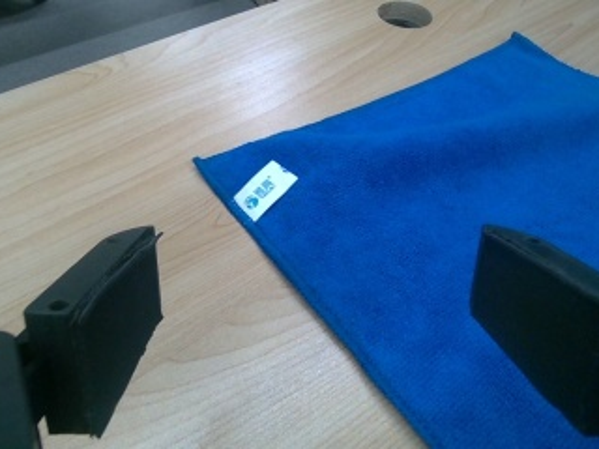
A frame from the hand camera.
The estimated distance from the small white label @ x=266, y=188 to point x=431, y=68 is 7.2 inches.
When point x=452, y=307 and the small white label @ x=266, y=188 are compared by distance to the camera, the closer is point x=452, y=307.
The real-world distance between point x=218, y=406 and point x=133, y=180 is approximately 5.4 inches.
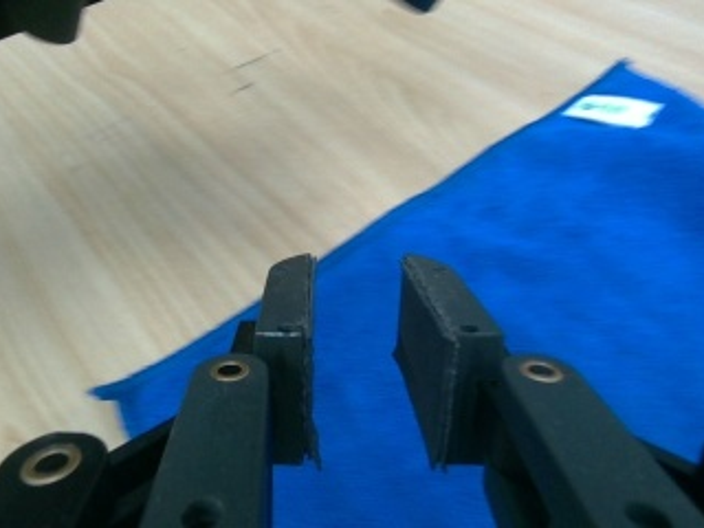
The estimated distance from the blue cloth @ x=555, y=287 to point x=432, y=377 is 4.9 inches.
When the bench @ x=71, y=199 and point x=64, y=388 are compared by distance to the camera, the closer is point x=64, y=388.
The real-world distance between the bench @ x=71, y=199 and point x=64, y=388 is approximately 3.9 inches.
